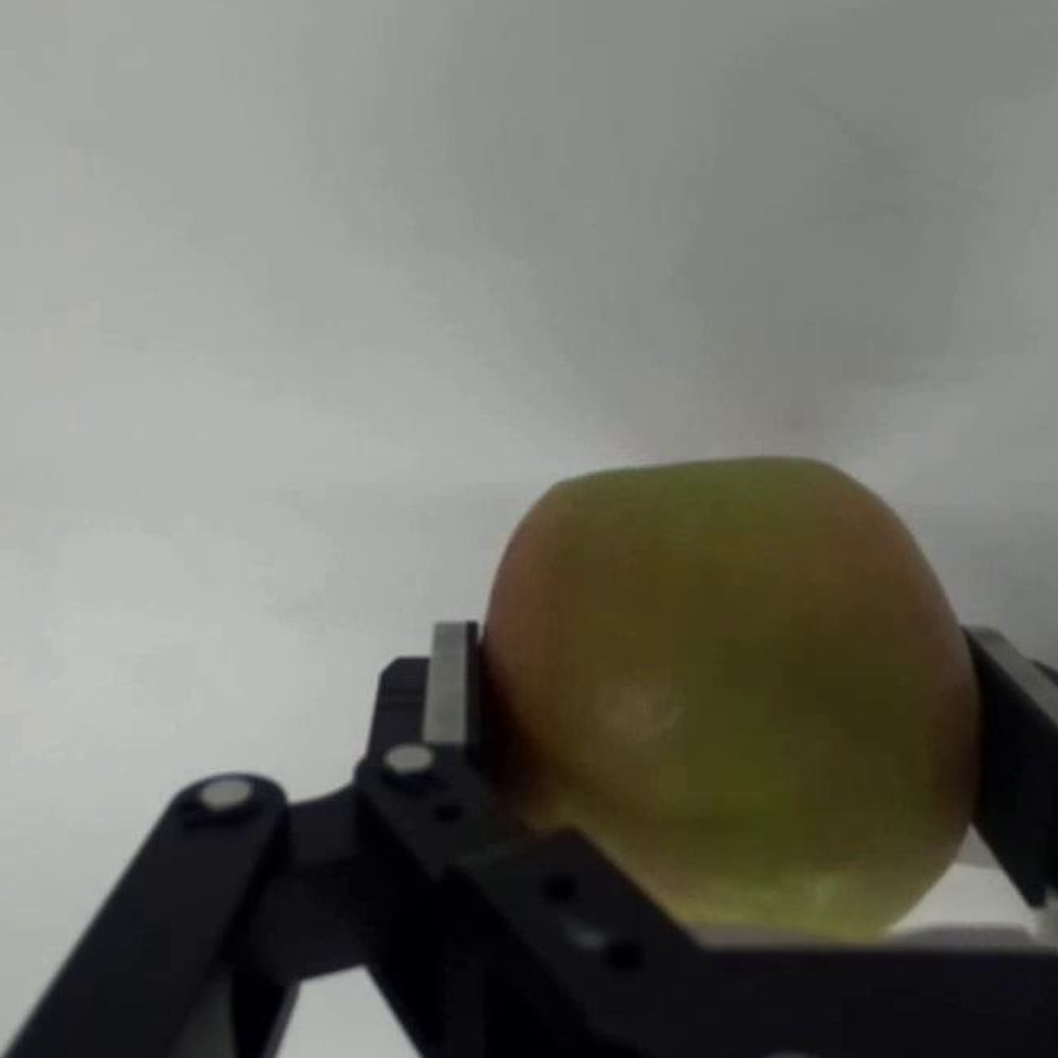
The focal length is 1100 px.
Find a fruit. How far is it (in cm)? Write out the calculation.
Position in the image: (724, 641)
Endpoints: (494, 699), (976, 699)
Apparent size = 976 - 494 = 482 px
Real size: about 6.2 cm
Depth = focal length * real size / apparent size = 1100 * 6.2 / 482 = 14.1 cm
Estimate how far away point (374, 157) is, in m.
0.174
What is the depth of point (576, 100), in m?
0.161
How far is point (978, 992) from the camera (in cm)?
8.5
